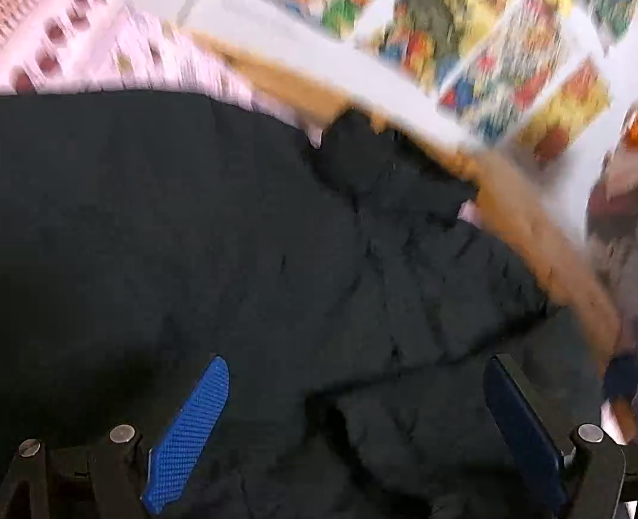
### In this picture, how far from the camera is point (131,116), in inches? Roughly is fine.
8 inches

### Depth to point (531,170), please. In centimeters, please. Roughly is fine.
101 centimeters

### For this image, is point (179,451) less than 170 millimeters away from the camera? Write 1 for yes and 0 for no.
1

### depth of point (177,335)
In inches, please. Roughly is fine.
7 inches

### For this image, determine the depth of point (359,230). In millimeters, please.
326 millimeters

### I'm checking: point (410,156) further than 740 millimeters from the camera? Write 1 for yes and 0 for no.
0

